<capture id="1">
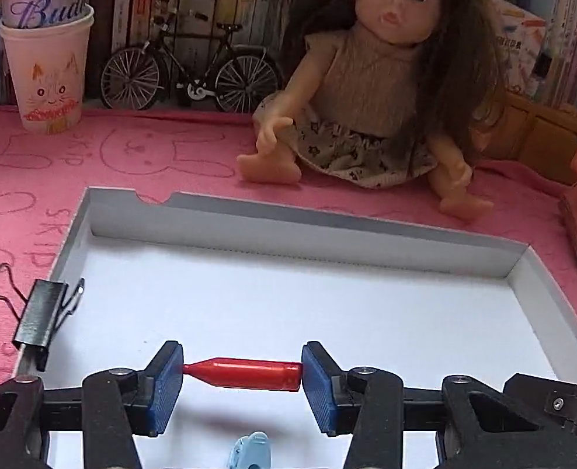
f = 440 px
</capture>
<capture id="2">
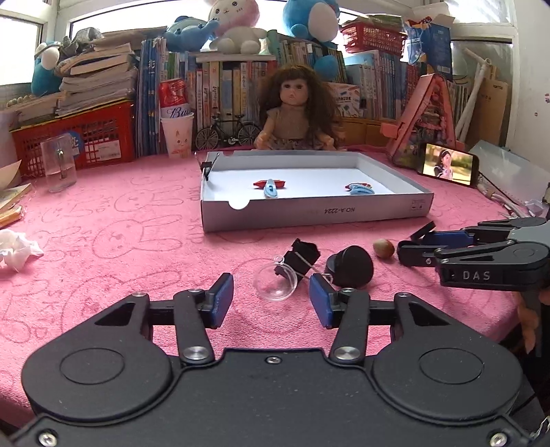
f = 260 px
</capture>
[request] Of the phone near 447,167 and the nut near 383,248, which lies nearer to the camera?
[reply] The nut
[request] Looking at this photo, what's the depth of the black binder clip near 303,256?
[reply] ~18.9 cm
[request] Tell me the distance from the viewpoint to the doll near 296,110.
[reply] ~55.2 cm
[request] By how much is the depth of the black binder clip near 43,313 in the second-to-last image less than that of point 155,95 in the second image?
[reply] 36.6 cm
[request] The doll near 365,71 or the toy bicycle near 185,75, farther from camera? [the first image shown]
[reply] The toy bicycle
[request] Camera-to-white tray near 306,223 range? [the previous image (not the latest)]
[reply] ~24.9 cm
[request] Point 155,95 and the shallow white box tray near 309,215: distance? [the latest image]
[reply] ~48.9 cm
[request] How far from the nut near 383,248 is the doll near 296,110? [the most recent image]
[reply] ~42.9 cm
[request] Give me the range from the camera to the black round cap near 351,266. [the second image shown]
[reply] ~18.6 cm
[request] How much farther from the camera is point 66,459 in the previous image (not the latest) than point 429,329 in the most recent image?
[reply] 7.0 cm
